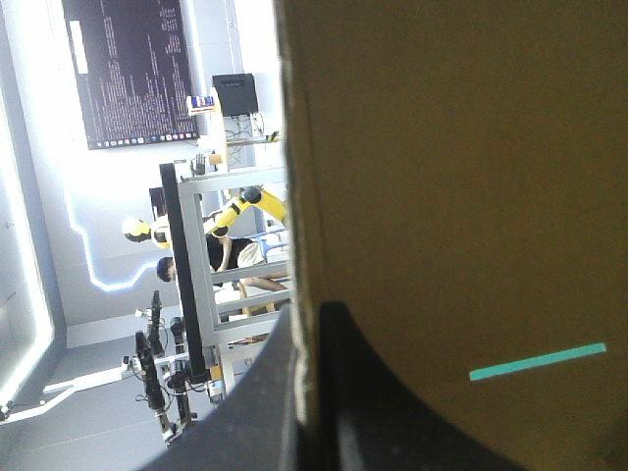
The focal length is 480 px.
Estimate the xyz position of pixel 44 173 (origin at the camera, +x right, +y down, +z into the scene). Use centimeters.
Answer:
(-236.3, -34.1, 436.5)

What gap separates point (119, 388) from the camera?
152.26 inches

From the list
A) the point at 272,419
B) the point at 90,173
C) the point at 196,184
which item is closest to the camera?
the point at 272,419

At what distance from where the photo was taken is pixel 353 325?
0.10 meters

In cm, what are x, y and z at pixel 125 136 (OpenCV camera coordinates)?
(-170.2, -68.7, 449.4)

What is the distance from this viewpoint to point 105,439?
11.078 feet

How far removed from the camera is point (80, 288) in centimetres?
457.9

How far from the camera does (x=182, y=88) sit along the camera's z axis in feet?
14.99

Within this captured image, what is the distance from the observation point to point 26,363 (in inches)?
158.99

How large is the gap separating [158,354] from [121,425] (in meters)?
2.10

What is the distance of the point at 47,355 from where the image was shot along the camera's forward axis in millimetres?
4275

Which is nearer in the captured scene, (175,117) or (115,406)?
(115,406)

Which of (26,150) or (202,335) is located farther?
(26,150)

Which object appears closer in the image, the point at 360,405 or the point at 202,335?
the point at 360,405

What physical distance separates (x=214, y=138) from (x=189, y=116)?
815 mm

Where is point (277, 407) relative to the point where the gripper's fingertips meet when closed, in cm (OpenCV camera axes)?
(-0.7, -0.2, -4.6)

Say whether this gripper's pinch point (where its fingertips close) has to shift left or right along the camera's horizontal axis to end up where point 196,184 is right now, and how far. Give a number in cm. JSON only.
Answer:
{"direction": "left", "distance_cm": 35.1}

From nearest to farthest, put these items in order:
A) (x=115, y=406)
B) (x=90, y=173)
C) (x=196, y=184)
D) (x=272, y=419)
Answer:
1. (x=272, y=419)
2. (x=196, y=184)
3. (x=115, y=406)
4. (x=90, y=173)

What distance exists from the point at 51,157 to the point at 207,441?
4895 millimetres

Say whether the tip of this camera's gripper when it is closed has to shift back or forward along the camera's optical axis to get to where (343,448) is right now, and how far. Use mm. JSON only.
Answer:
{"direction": "back", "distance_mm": 54}

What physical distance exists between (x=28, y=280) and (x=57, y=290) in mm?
373

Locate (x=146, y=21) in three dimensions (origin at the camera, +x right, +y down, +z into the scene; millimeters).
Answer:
(-1474, -1722, 4421)

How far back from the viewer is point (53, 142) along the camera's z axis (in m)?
4.35

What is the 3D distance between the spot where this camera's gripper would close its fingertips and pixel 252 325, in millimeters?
1543

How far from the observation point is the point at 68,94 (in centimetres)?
433.7

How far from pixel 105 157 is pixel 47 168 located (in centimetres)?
49.0

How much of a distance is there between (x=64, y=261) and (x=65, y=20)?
7.031ft
